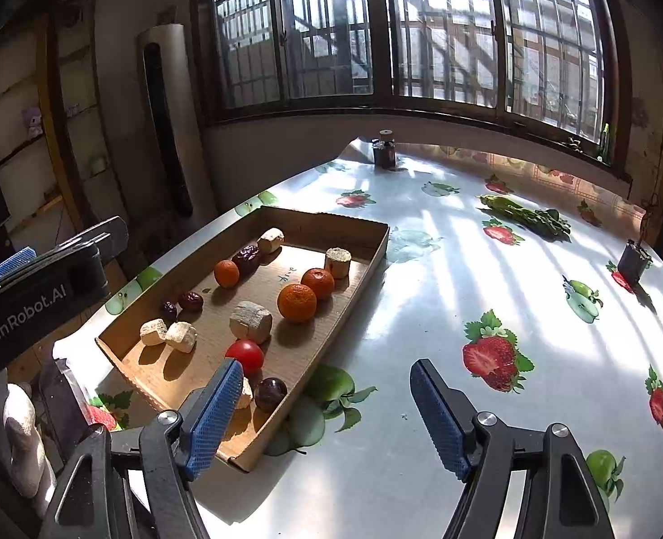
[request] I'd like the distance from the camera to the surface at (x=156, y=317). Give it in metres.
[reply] Approximately 0.265 m.
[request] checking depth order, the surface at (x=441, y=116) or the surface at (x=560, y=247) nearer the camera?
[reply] Closer: the surface at (x=560, y=247)
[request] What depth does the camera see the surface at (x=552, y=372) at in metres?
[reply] 0.182 m from the camera.
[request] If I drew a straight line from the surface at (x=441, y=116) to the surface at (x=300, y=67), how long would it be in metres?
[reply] It's about 0.945 m.
